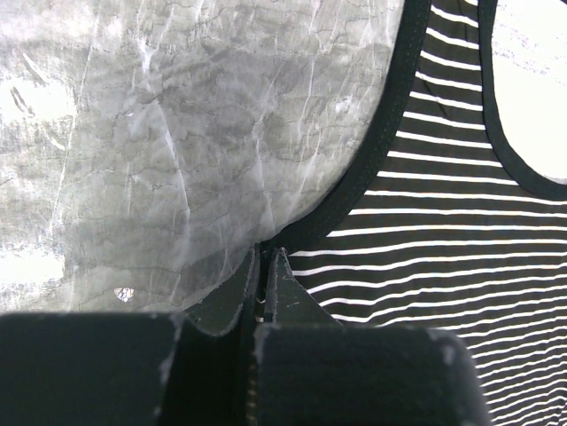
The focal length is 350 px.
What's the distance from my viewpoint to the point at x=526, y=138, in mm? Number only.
202
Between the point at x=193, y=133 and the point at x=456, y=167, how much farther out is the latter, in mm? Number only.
54
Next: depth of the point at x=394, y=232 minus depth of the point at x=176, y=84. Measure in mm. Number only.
55
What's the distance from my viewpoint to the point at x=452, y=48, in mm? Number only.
162
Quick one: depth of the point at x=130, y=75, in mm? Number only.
117
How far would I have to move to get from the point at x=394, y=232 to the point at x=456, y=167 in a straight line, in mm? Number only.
49
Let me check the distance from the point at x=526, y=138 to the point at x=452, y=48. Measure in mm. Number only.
82
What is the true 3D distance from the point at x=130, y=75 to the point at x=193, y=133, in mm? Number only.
28
